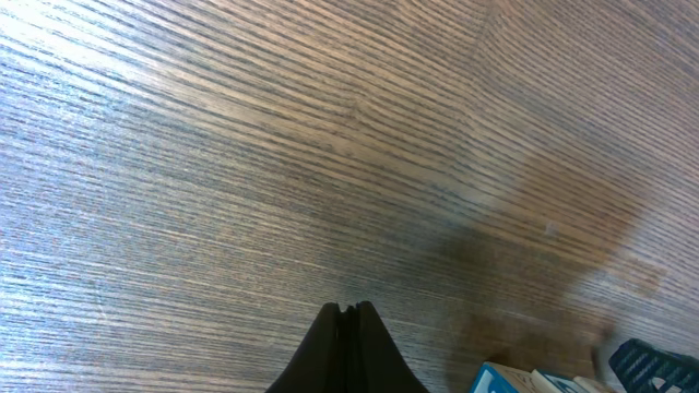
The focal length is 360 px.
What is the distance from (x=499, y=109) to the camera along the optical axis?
140 mm

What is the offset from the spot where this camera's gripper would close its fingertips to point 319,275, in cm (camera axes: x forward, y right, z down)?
(3.6, -1.1, -0.5)

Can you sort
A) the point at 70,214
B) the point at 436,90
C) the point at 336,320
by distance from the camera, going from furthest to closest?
the point at 436,90, the point at 70,214, the point at 336,320

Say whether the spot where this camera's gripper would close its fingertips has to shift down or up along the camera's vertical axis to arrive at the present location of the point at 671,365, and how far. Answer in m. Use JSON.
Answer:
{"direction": "down", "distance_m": 0.038}

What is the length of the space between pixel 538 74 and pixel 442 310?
0.10 metres

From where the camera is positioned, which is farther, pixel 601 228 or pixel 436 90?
pixel 601 228

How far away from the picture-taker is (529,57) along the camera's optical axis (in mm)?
139

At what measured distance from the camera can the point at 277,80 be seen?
0.11 meters

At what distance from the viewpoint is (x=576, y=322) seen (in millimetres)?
175

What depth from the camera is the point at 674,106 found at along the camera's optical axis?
0.547 ft

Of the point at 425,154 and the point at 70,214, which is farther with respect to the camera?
the point at 425,154

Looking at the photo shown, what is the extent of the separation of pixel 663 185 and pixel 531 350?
0.347ft

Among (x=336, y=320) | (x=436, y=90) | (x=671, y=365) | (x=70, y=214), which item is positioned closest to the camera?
(x=336, y=320)

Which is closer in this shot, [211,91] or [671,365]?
[211,91]

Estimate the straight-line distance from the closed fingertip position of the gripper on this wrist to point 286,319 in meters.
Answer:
0.04

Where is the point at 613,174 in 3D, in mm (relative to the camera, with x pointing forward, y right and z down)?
(163, 122, -11)

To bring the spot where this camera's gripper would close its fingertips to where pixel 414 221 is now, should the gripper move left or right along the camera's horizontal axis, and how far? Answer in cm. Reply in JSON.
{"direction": "right", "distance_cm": 2.6}

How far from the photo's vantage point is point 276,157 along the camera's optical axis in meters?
0.12

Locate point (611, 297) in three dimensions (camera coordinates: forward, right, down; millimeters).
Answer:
(179, 133, 51)

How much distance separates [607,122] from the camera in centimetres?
15.7

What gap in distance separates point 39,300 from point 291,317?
0.254 ft

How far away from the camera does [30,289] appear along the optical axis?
0.10 meters

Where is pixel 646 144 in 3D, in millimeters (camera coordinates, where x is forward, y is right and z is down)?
(166, 140, -25)

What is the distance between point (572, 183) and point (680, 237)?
85 mm

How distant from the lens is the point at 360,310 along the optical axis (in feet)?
0.28

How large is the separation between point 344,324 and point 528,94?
0.385 feet

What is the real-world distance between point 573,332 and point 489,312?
0.182 ft
